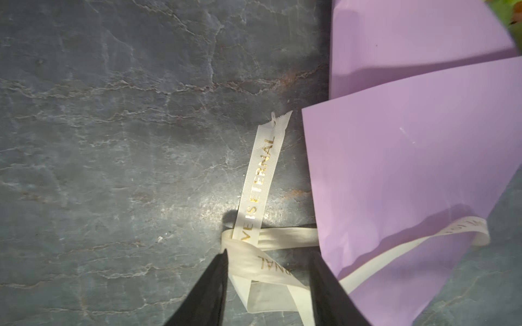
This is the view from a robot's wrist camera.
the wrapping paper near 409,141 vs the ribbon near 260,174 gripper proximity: ribbon
